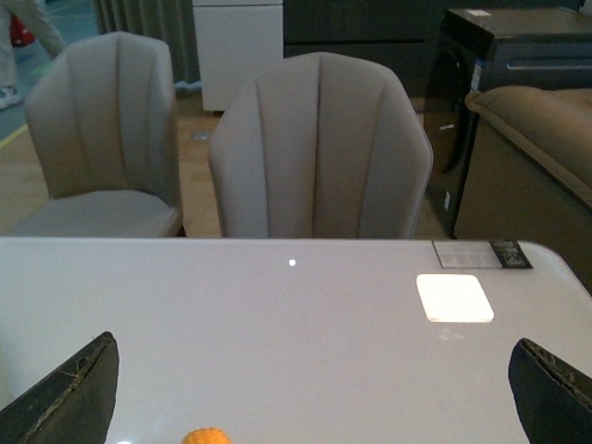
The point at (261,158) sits 104.7 centimeters from the camera.
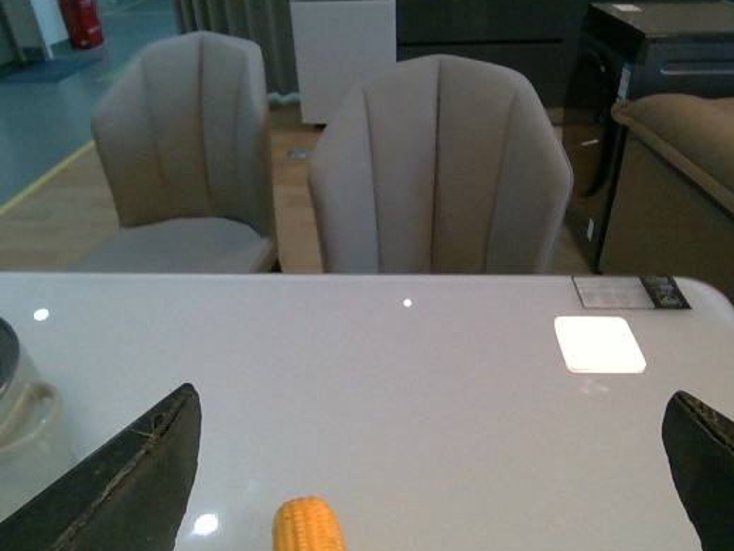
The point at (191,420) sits 9.6 centimeters from the camera.
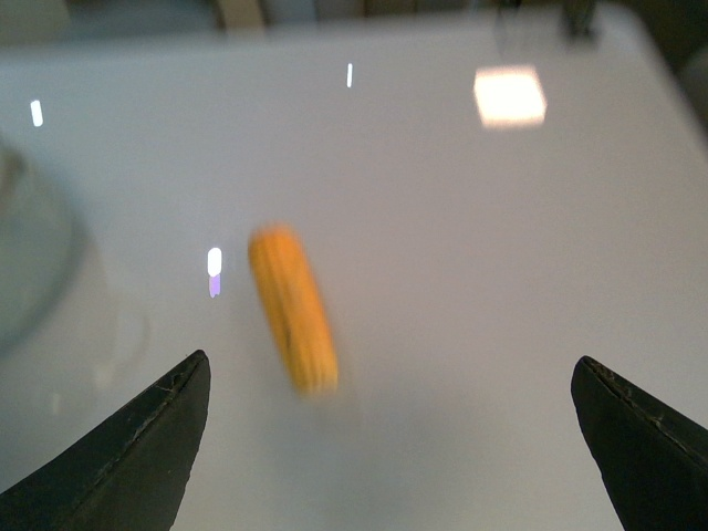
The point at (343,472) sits 28.3 centimeters from the camera.
